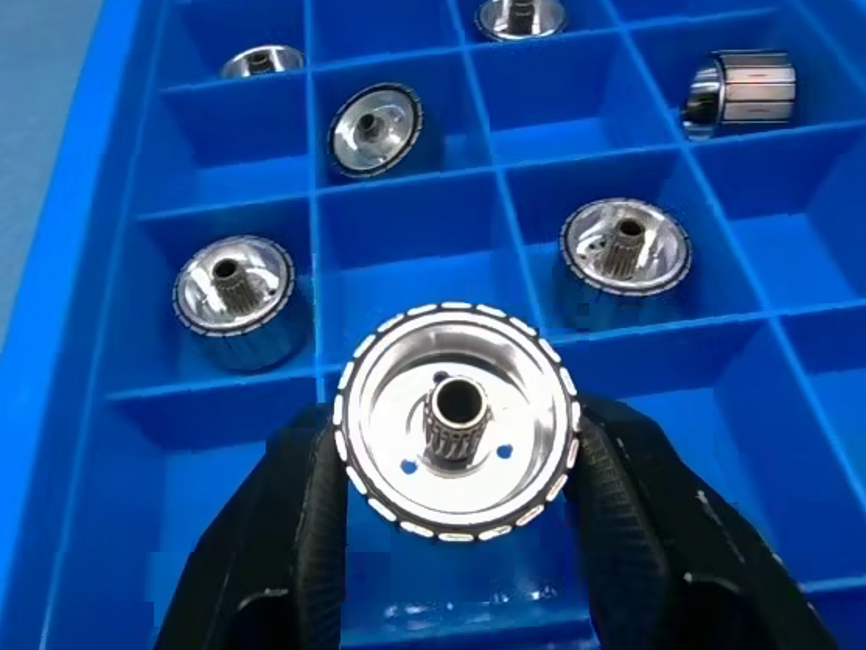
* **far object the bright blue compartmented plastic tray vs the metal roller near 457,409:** bright blue compartmented plastic tray
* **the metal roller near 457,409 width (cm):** 3.9
